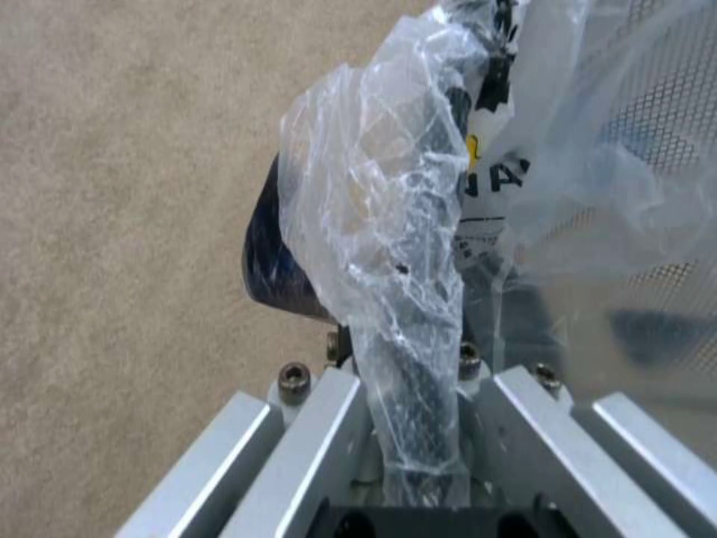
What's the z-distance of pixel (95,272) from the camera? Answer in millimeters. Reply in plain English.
Approximately 438 millimetres.

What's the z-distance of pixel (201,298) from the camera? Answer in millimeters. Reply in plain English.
Approximately 449 millimetres.

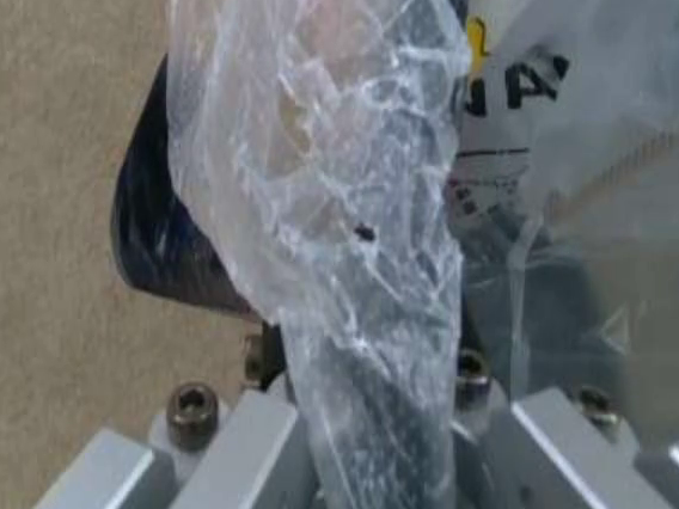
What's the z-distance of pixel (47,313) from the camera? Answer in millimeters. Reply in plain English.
Approximately 425 millimetres.

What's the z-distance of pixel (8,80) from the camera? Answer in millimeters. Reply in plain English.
Approximately 451 millimetres.

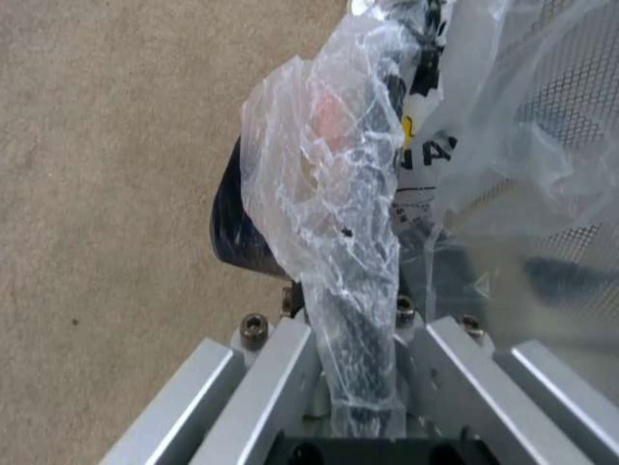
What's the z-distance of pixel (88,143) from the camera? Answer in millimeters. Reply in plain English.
Approximately 450 millimetres.

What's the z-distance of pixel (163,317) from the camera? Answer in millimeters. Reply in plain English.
Approximately 421 millimetres.

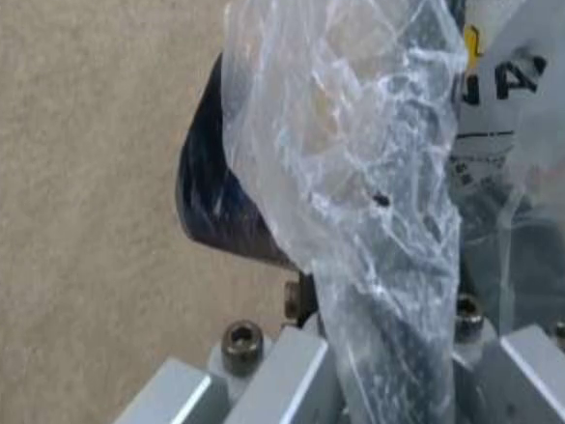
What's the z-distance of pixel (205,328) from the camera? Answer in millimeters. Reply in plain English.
Approximately 435 millimetres.

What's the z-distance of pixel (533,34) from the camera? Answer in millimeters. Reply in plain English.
Approximately 171 millimetres.

